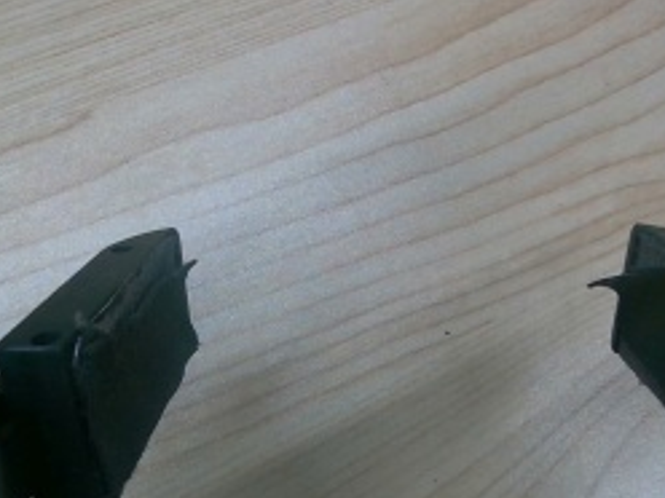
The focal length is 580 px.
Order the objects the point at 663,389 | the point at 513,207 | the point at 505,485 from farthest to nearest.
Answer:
the point at 513,207
the point at 505,485
the point at 663,389

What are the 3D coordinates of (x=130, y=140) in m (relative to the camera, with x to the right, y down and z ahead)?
(-0.048, -0.026, 0.143)

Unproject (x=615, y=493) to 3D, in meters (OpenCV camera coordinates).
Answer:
(0.059, 0.051, 0.115)

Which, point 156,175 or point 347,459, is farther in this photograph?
point 156,175

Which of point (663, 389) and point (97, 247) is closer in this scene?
point (663, 389)

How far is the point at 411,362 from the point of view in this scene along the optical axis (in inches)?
4.91

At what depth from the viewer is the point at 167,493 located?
11.6 cm

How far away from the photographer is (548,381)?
0.404 ft

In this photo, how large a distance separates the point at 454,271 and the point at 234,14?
0.088m

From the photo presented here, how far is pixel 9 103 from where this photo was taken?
5.77 inches

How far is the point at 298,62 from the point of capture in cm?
15.1

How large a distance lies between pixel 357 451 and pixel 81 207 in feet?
0.273

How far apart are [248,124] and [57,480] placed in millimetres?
95

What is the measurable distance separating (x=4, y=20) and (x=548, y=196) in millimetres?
144

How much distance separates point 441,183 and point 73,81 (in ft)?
0.308

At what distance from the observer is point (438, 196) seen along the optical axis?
0.454ft

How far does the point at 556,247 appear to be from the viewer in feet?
0.439

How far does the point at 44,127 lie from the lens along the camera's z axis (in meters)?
0.144

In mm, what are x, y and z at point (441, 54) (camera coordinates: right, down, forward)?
(28, -50, 152)

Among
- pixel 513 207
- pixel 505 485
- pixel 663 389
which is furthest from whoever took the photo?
pixel 513 207

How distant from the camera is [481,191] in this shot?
0.456 feet

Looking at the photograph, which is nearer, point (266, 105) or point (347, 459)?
point (347, 459)

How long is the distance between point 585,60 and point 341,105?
6.6 cm
